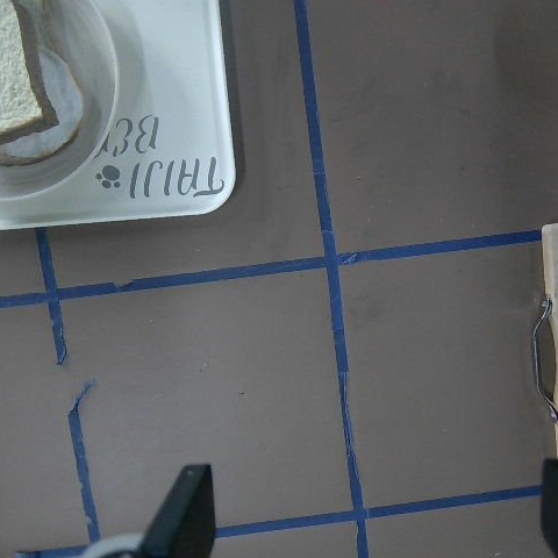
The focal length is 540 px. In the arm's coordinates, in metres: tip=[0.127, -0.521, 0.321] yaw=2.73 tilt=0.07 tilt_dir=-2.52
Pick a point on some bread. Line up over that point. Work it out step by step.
Bread: at (4, 104)
Going straight down, the gripper lands at: (335, 327)
Offset right in the picture ≈ -0.243 m
Offset up in the picture ≈ 0.181 m
Picture right, in the arm's axes = (cos(yaw), sin(yaw)) = (cos(2.73), sin(2.73)) = (-0.916, 0.400)
Picture up, in the arm's axes = (-sin(yaw), cos(yaw)) = (-0.400, -0.916)
Move = offset right × picture right + offset up × picture up = -0.243 × (-0.916, 0.400) + 0.181 × (-0.400, -0.916) = (0.150, -0.263) m
Target = tip + move = (0.127, -0.521) + (0.150, -0.263) = (0.277, -0.784) m
Length of the move = √(0.150² + (-0.263)²) = 0.303 m
Lined up already (within 0.02 m)? 0.303 ≥ 0.02, so no
